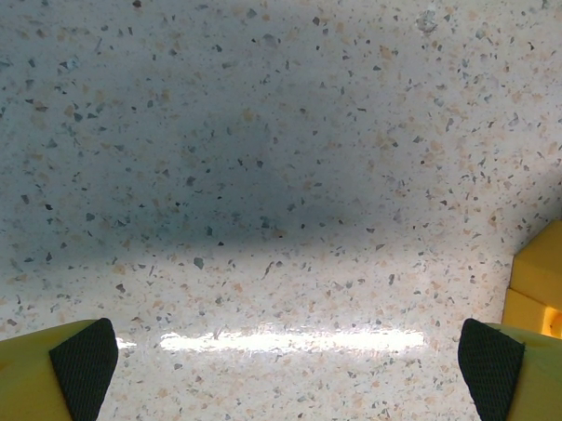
In this image, the depth of the spot at pixel (103, 1) is roughly 11 cm.
In this image, the depth of the spot at pixel (453, 46) is roughly 13 cm.
In this image, the depth of the spot at pixel (260, 231) is roughly 13 cm.
In this image, the depth of the spot at pixel (238, 297) is roughly 13 cm.
In this image, the depth of the spot at pixel (328, 136) is roughly 13 cm.
In this image, the depth of the spot at pixel (83, 350) is roughly 8 cm.
As far as I can tell, the spot at pixel (259, 39) is 12 cm from the camera.
